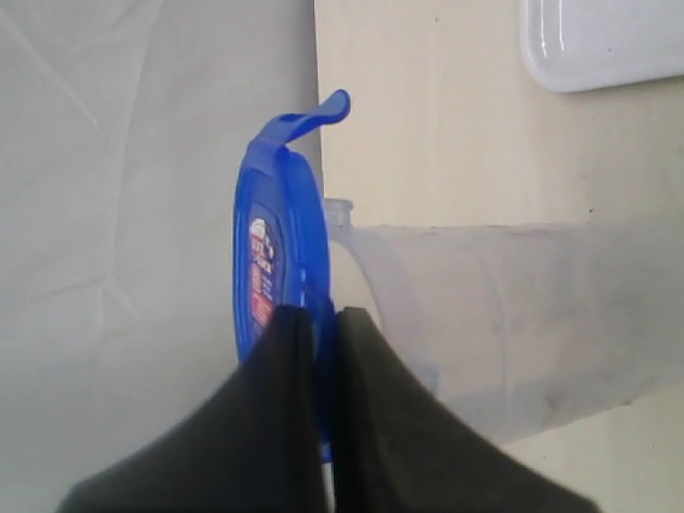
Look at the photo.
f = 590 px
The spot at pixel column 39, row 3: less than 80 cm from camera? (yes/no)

yes

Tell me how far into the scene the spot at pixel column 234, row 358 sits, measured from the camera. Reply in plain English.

49.6 cm.

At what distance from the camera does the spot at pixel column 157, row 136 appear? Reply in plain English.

46.2 cm from the camera.

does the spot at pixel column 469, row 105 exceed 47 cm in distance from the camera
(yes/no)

no

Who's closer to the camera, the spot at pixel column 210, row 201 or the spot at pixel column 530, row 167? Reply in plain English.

That would be the spot at pixel column 530, row 167.

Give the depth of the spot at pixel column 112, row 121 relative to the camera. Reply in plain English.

Its depth is about 44.6 cm.

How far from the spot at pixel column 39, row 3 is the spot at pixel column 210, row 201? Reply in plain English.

That's roughly 18.8 cm.

